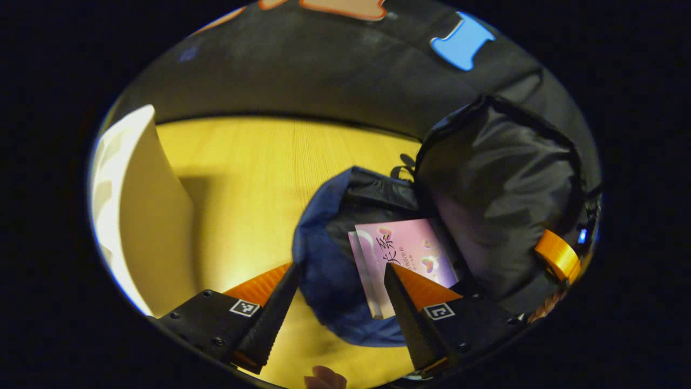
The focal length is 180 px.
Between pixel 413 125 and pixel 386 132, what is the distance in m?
0.094

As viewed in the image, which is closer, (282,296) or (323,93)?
(282,296)

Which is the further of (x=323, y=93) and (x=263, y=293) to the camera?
(x=323, y=93)

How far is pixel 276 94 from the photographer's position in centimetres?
26.4

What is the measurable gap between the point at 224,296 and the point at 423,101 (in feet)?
1.693

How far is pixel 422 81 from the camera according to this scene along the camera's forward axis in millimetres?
279

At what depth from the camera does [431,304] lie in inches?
2.84

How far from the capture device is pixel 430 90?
0.305 m

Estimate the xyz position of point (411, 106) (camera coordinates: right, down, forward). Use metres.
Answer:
(0.166, -0.266, 0.365)

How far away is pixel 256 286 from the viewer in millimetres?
93

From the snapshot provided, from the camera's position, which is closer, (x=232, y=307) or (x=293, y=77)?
(x=232, y=307)

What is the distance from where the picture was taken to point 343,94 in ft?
1.008

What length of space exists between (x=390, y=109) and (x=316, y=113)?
185 millimetres

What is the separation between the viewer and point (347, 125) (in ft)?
1.466

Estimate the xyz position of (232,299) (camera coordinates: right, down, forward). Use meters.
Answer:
(-0.063, 0.063, 0.063)

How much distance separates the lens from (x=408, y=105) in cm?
36.1

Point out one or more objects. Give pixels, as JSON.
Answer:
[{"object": "pink book", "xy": [402, 254]}, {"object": "open bag", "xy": [329, 292]}, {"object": "pale upright panel", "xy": [146, 216]}, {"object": "yellow table", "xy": [243, 178]}]

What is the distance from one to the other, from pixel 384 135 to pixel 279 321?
21.45 inches
